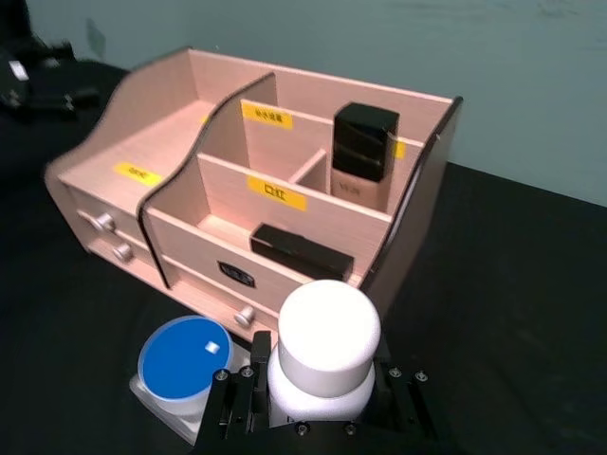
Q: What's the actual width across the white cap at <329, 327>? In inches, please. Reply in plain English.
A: The white cap at <329, 327> has a width of 1.3 inches.
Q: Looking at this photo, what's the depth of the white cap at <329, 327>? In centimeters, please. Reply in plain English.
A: The distance from the camera to the white cap at <329, 327> is 12.1 centimeters.
